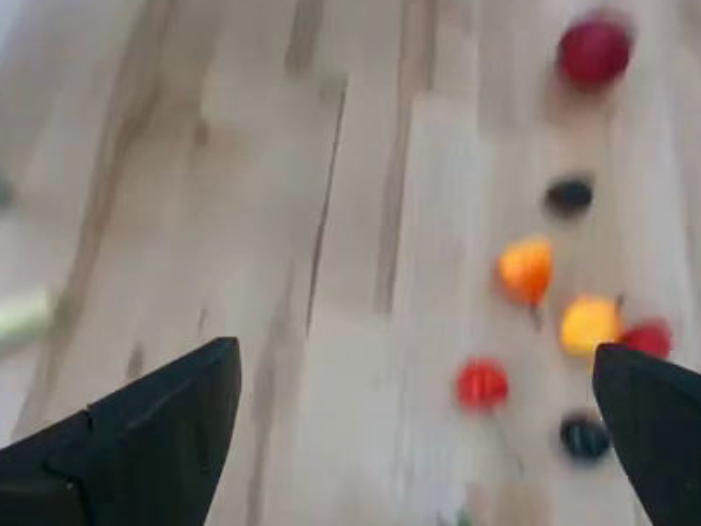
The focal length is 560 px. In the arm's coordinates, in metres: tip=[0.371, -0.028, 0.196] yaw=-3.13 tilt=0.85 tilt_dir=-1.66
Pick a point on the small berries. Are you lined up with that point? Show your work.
Small berries: pixel (524, 269)
Spot straight below the gripper: (348, 485)
Offset right in the picture ≈ 0.090 m
Offset up in the picture ≈ 0.105 m
Picture right, in the arm's axes = (cos(yaw), sin(yaw)) = (cos(-3.13), sin(-3.13)) = (-1.000, -0.012)
Picture up, in the arm's axes = (-sin(yaw), cos(yaw)) = (0.012, -1.000)
Move = offset right × picture right + offset up × picture up = 0.090 × (-1.000, -0.012) + 0.105 × (0.012, -1.000) = (-0.089, -0.106) m
New position = tip + move = (0.371, -0.028) + (-0.089, -0.106) = (0.282, -0.134) m
Length of the move = √((-0.089)² + (-0.106)²) = 0.138 m
Lined up (within 0.02 m)? 0.138 ≥ 0.02, so no
